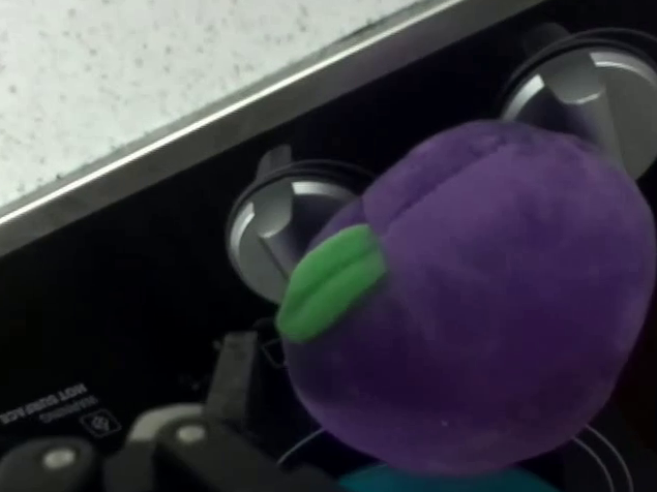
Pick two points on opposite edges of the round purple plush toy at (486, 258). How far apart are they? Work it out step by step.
Actual size ~ 7.5 cm
Endpoints: (390, 463), (547, 131)
Size in pixels = sqrt((547 - 390)**2 + (463 - 131)**2) = 367 px
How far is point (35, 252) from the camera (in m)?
0.20
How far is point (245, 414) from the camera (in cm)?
13.0
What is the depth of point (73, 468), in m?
0.11
